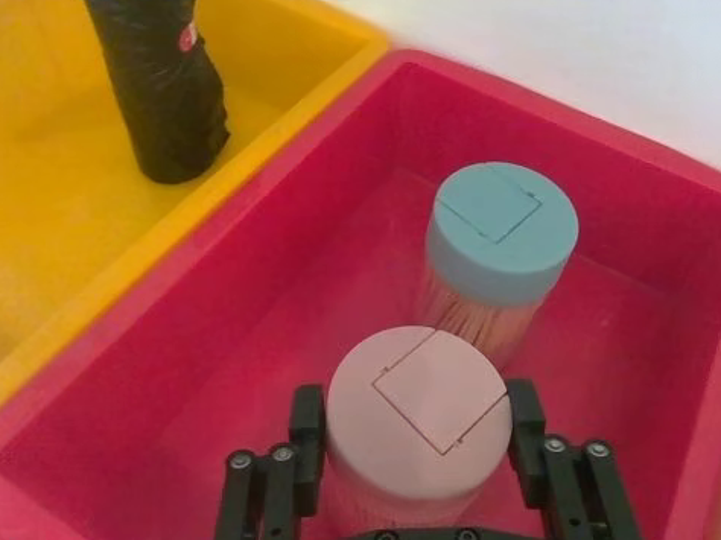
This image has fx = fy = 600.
**Question:** Please determine how far apart the pink-capped cylinder at (417, 416) and pixel (559, 285) are. (in centimeters) Return JSON.
**Answer:** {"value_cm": 15.0}

**Question:** Which of pixel (210, 364) and pixel (660, 499) is the camera farther from? Return JSON.
**Answer:** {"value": "pixel (210, 364)"}

**Question:** closer to camera: the red bin at (660, 207) or pixel (166, 210)? Return JSON.
**Answer:** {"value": "red bin at (660, 207)"}

**Question:** farther from camera: pixel (274, 507) or pixel (393, 231)? Return JSON.
**Answer:** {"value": "pixel (393, 231)"}

